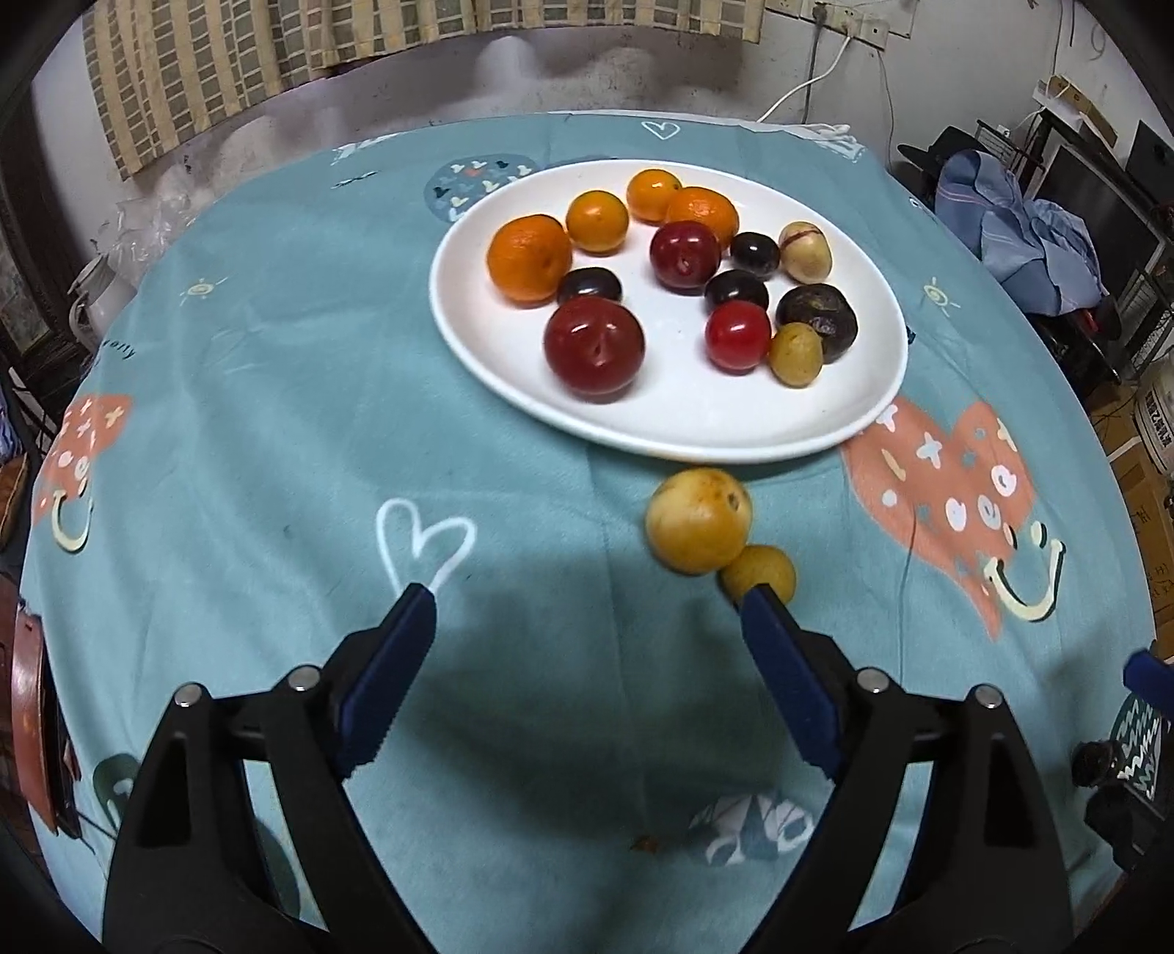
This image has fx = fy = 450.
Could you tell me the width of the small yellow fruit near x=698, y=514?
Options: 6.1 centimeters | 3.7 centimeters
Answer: 3.7 centimeters
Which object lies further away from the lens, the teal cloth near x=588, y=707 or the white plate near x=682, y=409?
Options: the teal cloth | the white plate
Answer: the white plate
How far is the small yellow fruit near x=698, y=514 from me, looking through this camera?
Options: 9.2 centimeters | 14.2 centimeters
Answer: 14.2 centimeters
